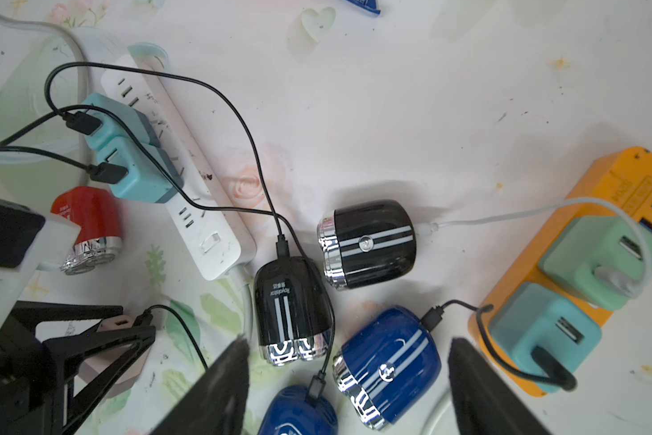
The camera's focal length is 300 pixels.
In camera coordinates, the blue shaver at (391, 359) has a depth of 20.1 centimetres.
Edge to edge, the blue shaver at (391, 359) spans 6.8 centimetres.
